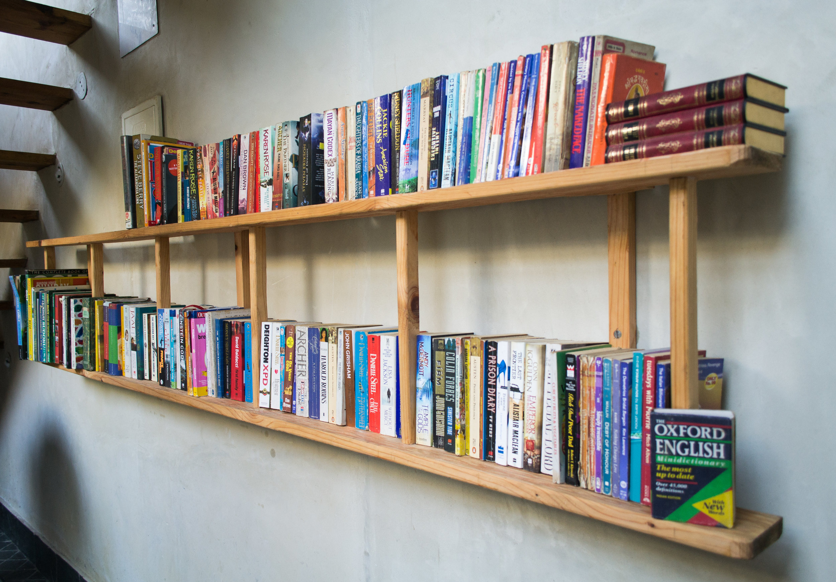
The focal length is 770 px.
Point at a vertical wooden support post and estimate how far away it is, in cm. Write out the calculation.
Position in the image: (407, 317)
Edge pixels: (407, 210), (407, 444)
Apparent size = 444 - 210 = 234 px
Actual size ≈ 38.8 cm
Depth = focal length · actual size / apparent size = 770 · 38.8 / 234 = 127.7 cm
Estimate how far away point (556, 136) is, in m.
1.060
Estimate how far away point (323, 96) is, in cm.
161.7
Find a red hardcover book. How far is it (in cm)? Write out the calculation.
Position in the image: (699, 98)
Edge pixels: (607, 111), (786, 88)
Apparent size = √((786 - 607)² + (111 - 88)²) = 180 px
Actual size ≈ 21.9 cm
Depth = focal length · actual size / apparent size = 770 · 21.9 / 180 = 93.7 cm
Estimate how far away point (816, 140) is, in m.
0.986
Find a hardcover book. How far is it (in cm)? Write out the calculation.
Position in the image: (693, 467)
Edge pixels: (688, 410), (699, 524)
Apparent size = √((699 - 688)² + (524 - 410)²) = 115 px
Actual size ≈ 13.8 cm
Depth = focal length · actual size / apparent size = 770 · 13.8 / 115 = 92.4 cm
